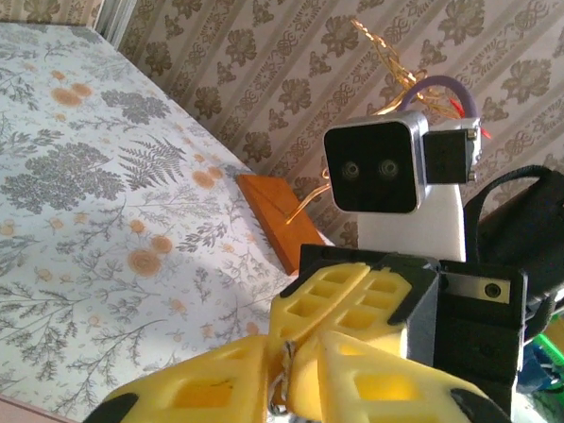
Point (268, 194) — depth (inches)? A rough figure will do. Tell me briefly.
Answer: The range from the camera to point (268, 194) is 27 inches.
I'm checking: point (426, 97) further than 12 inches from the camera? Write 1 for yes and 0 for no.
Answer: 1
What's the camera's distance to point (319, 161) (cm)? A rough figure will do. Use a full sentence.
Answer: From where the picture was taken, point (319, 161) is about 75 centimeters away.
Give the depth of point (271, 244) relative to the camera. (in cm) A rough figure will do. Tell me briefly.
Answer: The range from the camera to point (271, 244) is 62 centimeters.
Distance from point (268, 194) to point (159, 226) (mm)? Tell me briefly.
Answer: The distance of point (159, 226) from point (268, 194) is about 239 millimeters.
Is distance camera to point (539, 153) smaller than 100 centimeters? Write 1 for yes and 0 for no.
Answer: 1
